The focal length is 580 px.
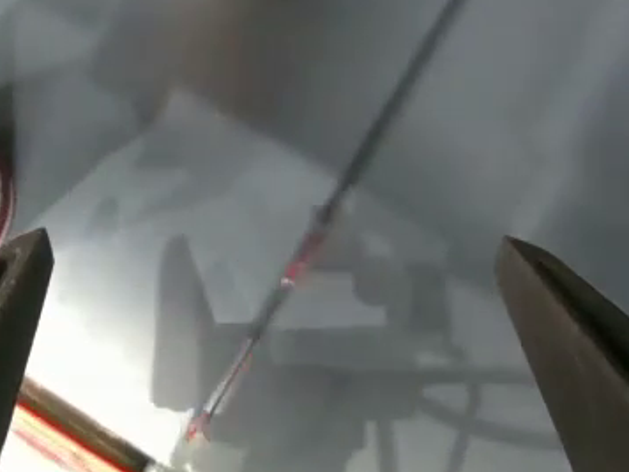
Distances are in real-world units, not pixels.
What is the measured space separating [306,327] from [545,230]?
0.327ft

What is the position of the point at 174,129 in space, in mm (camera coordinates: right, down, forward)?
(-54, -41, 219)

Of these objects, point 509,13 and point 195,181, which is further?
point 509,13

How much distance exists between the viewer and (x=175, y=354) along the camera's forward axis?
0.194 metres

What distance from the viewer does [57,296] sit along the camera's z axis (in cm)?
19.4

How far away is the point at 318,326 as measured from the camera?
0.206m

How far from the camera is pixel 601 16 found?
266 millimetres

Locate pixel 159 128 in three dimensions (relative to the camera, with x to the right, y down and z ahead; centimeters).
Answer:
(-6.0, -4.1, 21.8)

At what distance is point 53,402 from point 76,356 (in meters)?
0.017

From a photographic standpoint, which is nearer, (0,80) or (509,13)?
(0,80)

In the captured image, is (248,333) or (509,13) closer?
(248,333)

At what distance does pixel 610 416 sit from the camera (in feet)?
0.295

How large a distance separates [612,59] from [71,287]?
0.235 m

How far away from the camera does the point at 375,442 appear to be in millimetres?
197

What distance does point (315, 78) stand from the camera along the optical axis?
0.236 m

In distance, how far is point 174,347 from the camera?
195mm

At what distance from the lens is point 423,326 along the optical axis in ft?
0.698

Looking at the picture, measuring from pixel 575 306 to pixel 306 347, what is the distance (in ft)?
0.370

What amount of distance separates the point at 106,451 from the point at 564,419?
0.142m

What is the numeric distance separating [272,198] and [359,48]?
0.075 meters

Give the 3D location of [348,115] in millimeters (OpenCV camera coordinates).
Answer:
(12, -47, 233)
